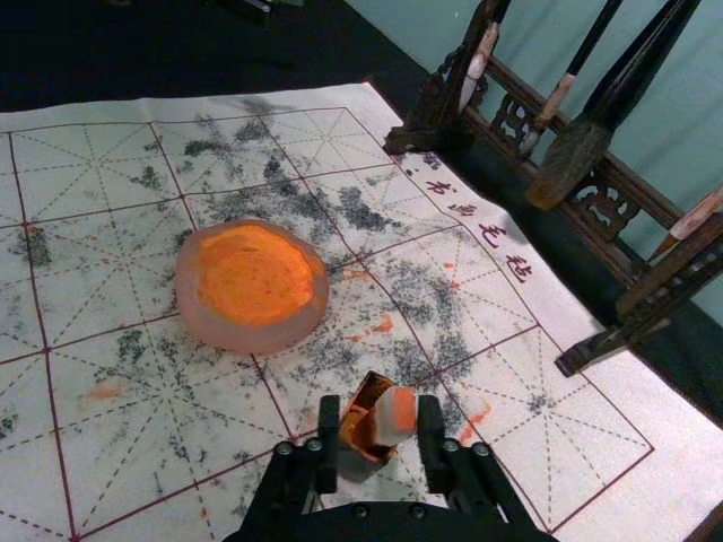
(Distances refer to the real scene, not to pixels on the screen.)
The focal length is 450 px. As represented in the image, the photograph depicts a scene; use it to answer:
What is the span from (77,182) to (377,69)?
0.372 metres

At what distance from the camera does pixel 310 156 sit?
399mm

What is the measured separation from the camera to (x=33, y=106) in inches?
14.17

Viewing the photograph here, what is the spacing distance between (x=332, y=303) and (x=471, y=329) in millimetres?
96

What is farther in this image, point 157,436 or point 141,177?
point 141,177

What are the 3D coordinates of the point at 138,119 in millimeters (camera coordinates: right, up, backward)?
(-190, 131, -380)

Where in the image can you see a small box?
(355, 429)

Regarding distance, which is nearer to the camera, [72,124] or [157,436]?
[157,436]

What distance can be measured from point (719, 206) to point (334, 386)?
0.231 metres

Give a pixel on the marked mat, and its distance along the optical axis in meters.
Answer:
[136,440], 0.214 meters

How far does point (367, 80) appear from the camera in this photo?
521mm

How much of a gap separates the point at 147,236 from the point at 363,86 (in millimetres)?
317

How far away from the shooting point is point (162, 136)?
1.220ft

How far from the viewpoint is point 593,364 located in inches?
11.92

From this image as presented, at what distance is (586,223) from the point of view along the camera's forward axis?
316mm

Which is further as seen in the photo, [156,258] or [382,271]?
[382,271]

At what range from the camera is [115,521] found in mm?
191

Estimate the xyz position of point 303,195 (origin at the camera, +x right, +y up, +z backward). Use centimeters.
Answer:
(-4.5, 6.1, -36.2)

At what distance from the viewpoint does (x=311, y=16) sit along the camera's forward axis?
61.8 cm
